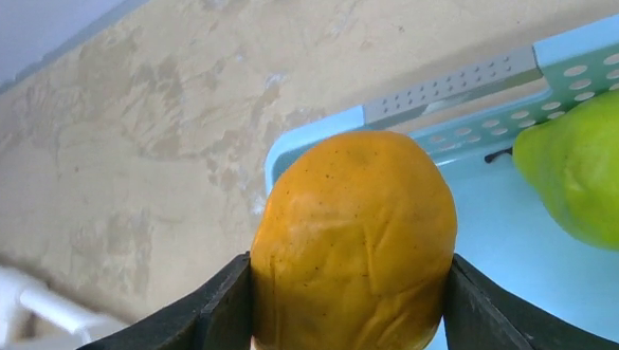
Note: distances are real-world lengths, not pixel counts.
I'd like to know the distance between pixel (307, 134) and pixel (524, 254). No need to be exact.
5 in
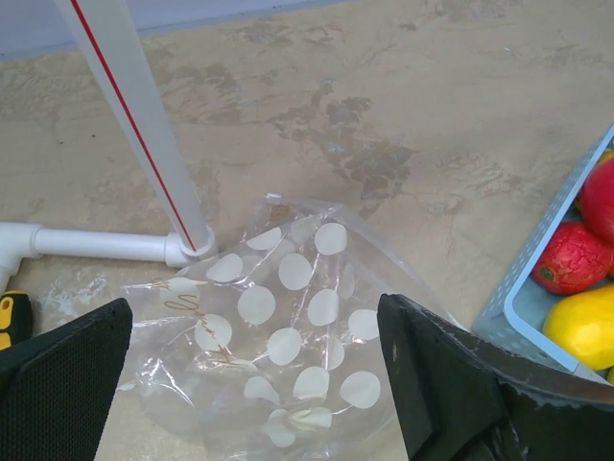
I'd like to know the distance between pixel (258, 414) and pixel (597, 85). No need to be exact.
23 in
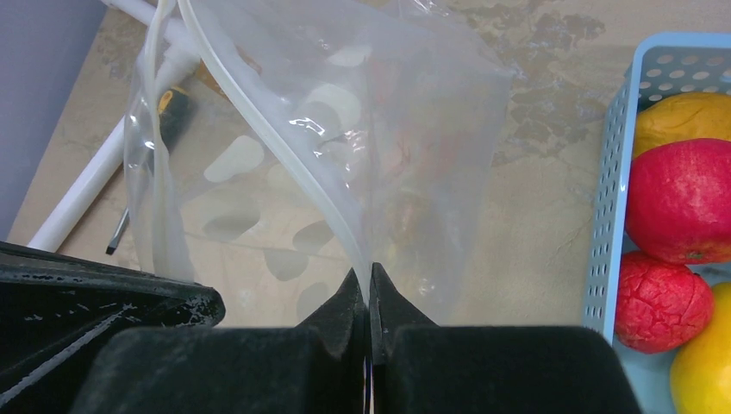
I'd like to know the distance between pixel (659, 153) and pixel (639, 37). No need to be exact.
7 in
